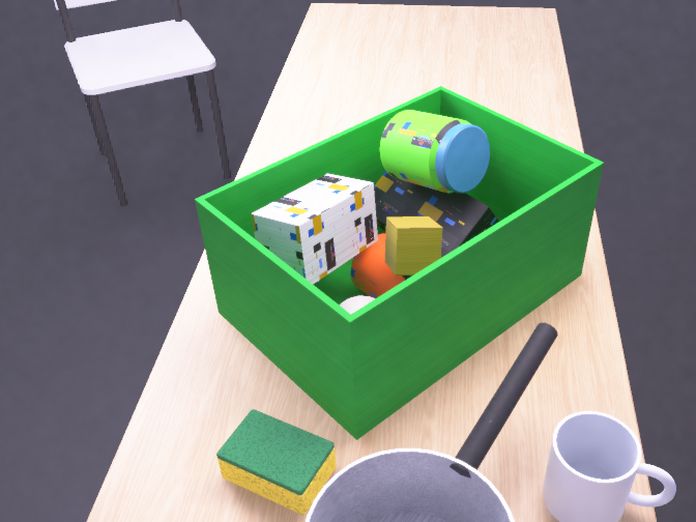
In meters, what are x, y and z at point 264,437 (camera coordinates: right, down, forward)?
(-0.081, 0.172, 0.753)

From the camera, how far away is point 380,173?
1.014 m

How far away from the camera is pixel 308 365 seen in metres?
0.803

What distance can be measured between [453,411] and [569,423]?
0.143m

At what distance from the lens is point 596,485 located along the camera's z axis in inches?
25.69

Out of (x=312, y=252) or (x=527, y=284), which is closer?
(x=312, y=252)

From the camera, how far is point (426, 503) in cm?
70.9

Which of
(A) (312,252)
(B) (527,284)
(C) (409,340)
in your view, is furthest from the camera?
(B) (527,284)

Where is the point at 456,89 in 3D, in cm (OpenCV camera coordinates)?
(19.4, -30.8, 137.1)

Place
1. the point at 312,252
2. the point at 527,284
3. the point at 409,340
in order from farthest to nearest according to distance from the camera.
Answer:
the point at 527,284, the point at 312,252, the point at 409,340

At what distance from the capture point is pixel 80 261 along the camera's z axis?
252.2 centimetres

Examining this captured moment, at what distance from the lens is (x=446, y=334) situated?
0.812m

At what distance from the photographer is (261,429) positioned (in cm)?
76.1

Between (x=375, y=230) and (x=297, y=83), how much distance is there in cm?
59.4

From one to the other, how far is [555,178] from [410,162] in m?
0.188

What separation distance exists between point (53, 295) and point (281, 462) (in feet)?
6.135

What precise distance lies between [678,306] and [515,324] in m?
1.540

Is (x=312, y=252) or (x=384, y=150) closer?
(x=312, y=252)

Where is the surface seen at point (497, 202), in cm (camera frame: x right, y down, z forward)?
(20.1, -7.9, 102.5)

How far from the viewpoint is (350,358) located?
0.717 meters

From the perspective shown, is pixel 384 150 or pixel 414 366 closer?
pixel 414 366

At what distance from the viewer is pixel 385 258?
33.89 inches

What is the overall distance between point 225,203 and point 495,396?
1.214ft
